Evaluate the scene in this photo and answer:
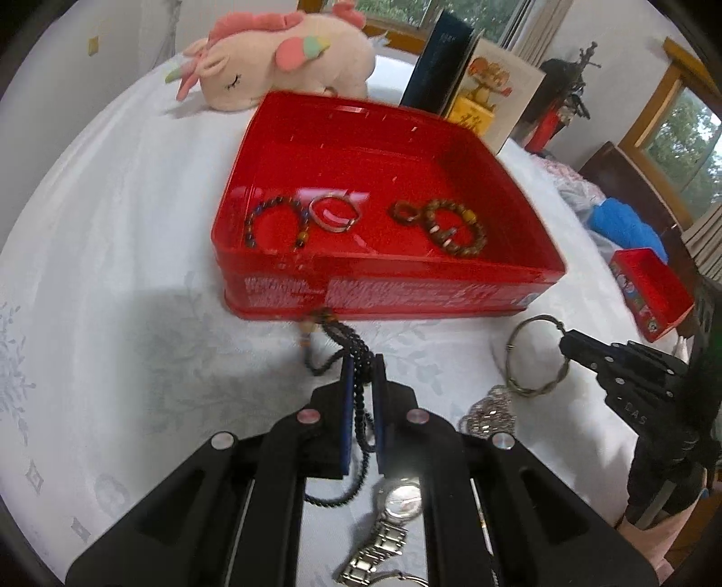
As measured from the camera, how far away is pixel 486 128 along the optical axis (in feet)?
1.17

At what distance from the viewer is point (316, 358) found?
0.543 feet

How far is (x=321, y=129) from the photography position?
27.2 centimetres

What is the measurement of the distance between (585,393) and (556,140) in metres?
2.79

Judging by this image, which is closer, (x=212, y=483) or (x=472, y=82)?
(x=212, y=483)

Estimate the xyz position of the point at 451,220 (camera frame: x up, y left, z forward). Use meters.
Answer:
(0.080, -0.093, 0.270)

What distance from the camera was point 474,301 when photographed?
186 mm

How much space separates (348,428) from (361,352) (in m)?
0.05

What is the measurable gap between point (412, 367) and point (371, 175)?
206mm

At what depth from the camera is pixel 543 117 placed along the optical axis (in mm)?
1555

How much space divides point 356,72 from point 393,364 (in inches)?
16.30

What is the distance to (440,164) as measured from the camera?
32.8cm

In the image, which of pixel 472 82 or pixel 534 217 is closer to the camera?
pixel 534 217

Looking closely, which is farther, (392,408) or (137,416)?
(137,416)

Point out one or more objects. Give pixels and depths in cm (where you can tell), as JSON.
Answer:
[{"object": "red tin", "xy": [384, 289], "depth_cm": 15.6}, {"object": "black bead necklace", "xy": [348, 343]}]

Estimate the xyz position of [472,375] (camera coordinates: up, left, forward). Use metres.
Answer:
(-0.057, -0.081, 0.186)

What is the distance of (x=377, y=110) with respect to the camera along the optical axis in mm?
259

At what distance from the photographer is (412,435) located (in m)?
0.07
